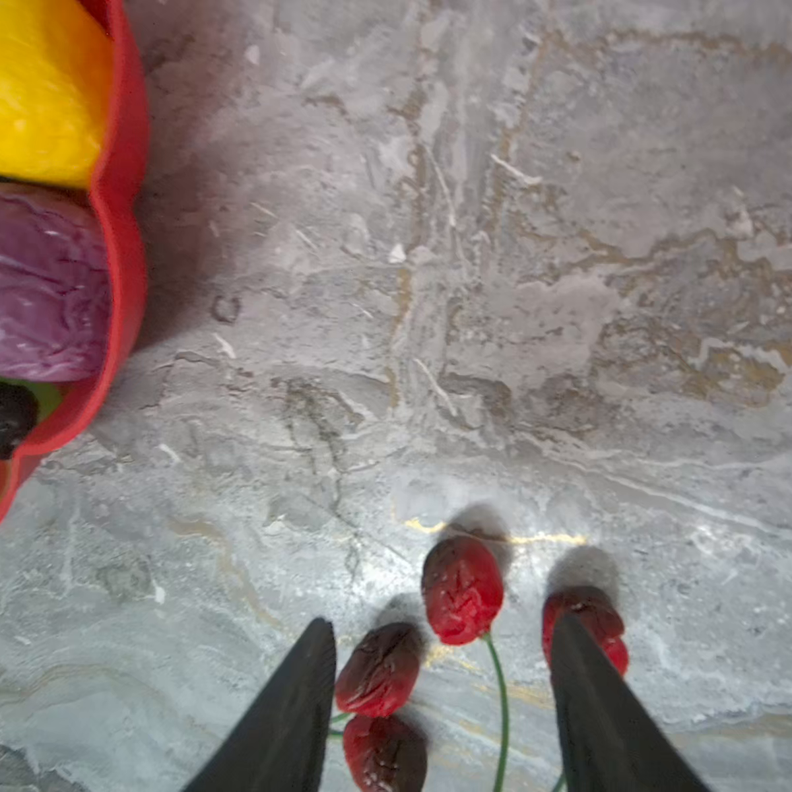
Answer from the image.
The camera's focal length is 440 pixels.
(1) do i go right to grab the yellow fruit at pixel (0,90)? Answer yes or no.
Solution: no
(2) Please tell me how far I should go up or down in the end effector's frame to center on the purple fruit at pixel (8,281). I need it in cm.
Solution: It's 5.6 cm up in the gripper's frame.
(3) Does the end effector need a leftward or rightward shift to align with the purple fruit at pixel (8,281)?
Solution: Should be left.
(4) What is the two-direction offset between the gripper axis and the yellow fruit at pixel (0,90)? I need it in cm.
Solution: You'd move 11.4 cm left and 10.1 cm up.
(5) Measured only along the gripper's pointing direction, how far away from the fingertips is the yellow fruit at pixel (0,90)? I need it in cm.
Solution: That'd be 7.7 cm.
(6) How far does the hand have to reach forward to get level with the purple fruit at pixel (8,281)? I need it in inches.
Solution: 2.5 in forward.
